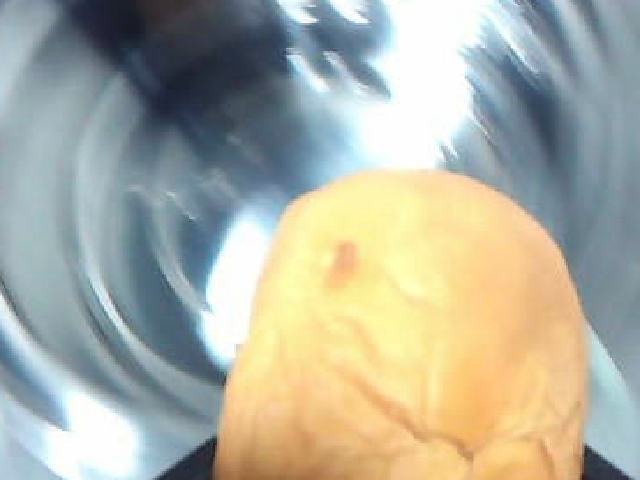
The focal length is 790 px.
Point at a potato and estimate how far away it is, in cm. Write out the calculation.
Location: (401, 450)
Endpoints: (221, 431), (580, 439)
Apparent size = sqrt((580 - 221)^2 + (439 - 431)^2) = 359 px
Real size: about 4.7 cm
Depth = focal length * real size / apparent size = 790 * 4.7 / 359 = 10.3 cm
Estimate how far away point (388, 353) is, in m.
0.097
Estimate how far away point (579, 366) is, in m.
0.107
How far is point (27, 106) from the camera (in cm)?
30.1
